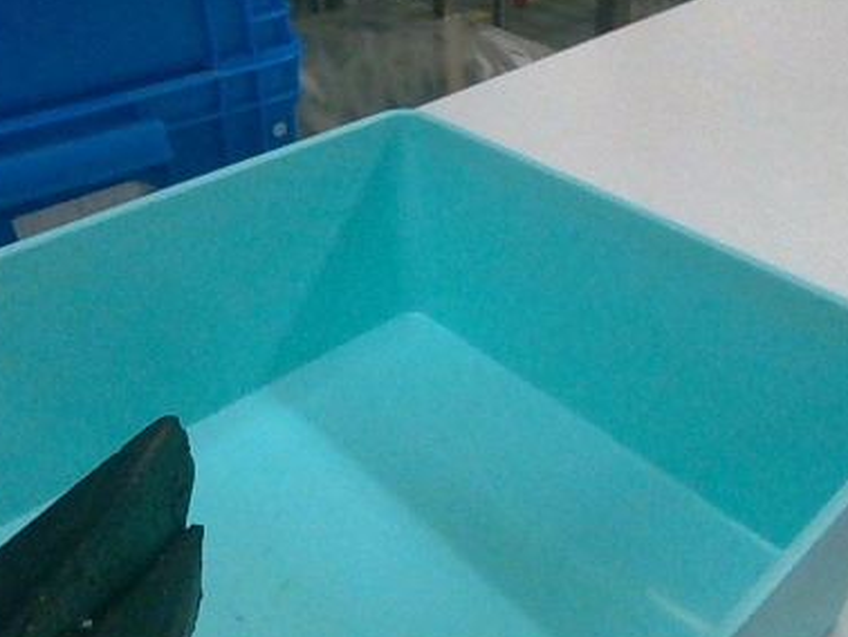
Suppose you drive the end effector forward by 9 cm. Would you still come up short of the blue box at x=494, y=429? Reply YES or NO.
YES.
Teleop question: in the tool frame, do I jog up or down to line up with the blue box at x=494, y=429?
Down.
